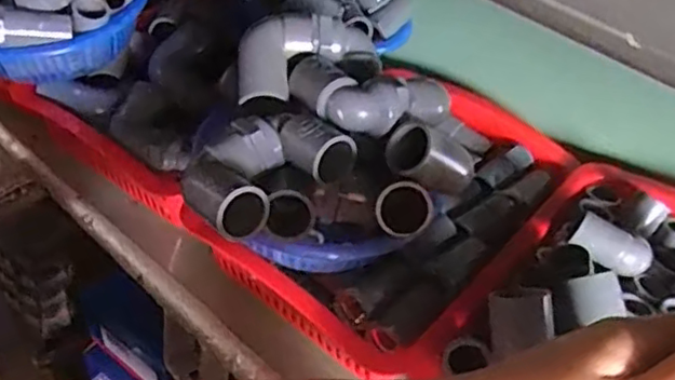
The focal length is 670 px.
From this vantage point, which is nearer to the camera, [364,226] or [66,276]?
[364,226]

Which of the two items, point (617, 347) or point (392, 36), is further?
point (392, 36)

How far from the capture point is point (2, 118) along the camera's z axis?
0.637 metres

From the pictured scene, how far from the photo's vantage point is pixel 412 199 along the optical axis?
0.389m

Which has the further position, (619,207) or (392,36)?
(392,36)

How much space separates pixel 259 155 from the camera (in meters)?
0.402

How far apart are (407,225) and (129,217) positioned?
0.271 metres

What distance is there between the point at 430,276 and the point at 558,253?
0.088m

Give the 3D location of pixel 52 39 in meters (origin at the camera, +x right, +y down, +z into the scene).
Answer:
(-0.220, -0.116, 0.510)

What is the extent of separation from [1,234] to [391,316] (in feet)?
1.841

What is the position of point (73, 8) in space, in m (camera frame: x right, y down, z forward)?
(-0.205, -0.141, 0.514)

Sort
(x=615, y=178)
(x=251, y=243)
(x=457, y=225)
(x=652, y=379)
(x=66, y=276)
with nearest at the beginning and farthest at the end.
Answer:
1. (x=652, y=379)
2. (x=251, y=243)
3. (x=457, y=225)
4. (x=615, y=178)
5. (x=66, y=276)

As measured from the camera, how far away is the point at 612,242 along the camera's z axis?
462mm

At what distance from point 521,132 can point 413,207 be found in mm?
231

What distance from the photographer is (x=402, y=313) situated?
44.0 cm

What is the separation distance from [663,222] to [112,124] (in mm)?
436

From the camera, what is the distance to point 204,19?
0.592 meters

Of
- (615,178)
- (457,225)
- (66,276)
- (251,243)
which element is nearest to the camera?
(251,243)

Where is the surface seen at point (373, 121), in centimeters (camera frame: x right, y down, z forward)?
(2.2, -4.2, 41.2)

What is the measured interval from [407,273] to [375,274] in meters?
0.023

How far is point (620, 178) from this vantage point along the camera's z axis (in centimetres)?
55.1

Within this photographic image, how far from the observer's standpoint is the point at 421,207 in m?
0.389

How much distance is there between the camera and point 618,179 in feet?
1.806
